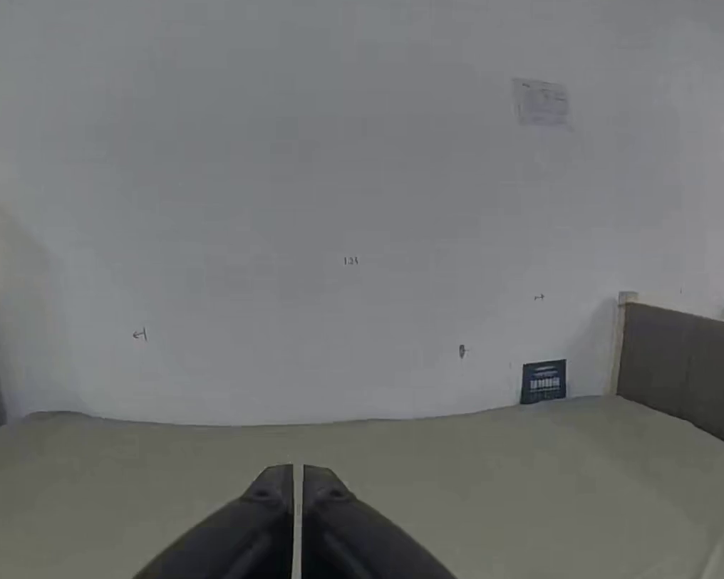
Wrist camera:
Need depth of the spot at pixel (x=544, y=97) from the camera. Use inches.
Maybe 46.7in.
Along the viewing direction, how far away is the spot at pixel (x=568, y=214), in inches?
48.4in or so.
What's the distance to the spot at pixel (x=328, y=372) from the camera position, in inches?
Close to 46.0in.
More than 21in between the camera and the spot at pixel (x=220, y=233)? (yes/no)
Yes
